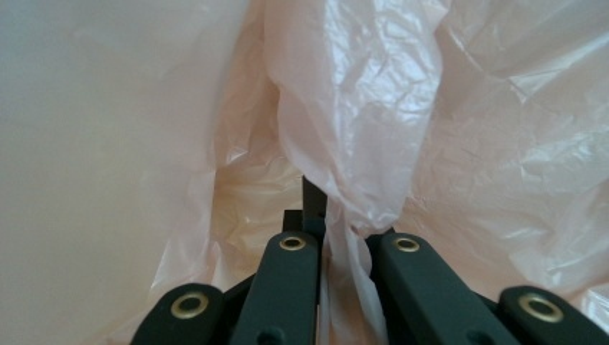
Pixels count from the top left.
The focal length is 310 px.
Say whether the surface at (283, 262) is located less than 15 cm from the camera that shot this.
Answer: Yes
